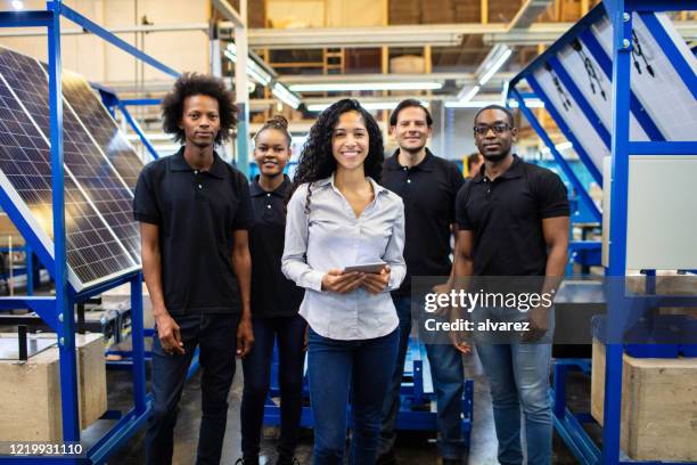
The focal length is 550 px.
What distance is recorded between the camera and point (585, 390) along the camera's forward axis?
14.2ft

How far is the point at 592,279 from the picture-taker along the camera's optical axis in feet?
13.0

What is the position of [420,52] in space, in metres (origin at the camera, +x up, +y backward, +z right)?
(2.86, -8.84, 1.15)

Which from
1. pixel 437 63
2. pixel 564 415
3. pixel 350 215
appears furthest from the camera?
pixel 437 63

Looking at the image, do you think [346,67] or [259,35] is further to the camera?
[346,67]

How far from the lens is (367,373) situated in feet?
6.59

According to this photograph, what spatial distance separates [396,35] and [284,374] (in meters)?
4.72

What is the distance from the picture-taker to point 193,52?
29.1ft

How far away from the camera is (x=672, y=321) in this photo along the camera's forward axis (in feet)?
8.41

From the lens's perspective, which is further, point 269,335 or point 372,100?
point 372,100

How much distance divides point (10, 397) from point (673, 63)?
3293mm

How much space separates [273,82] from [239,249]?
4657 mm

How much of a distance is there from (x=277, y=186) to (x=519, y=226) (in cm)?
114

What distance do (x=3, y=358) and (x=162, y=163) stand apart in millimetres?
1198

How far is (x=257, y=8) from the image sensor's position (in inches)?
299

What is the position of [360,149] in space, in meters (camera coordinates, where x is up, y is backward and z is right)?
(0.30, -2.00, 0.04)

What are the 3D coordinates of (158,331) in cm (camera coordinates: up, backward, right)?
(-40, -227, -78)

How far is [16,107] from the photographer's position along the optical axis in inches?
115

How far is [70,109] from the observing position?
11.7 feet

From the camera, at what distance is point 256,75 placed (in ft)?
20.1

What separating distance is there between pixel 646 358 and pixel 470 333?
2.61 feet

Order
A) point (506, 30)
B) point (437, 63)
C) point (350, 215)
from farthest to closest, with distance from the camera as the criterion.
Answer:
1. point (437, 63)
2. point (506, 30)
3. point (350, 215)

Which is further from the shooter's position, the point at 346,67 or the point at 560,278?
the point at 346,67
